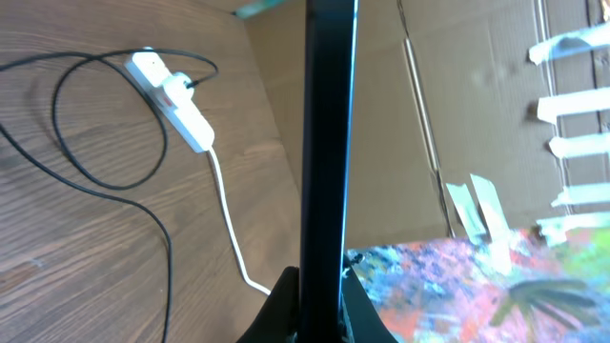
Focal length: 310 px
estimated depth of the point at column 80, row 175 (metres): 0.401
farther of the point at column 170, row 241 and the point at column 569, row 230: point at column 569, row 230
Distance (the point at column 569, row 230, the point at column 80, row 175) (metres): 1.143
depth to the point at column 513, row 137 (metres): 0.834
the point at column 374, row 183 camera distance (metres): 0.970
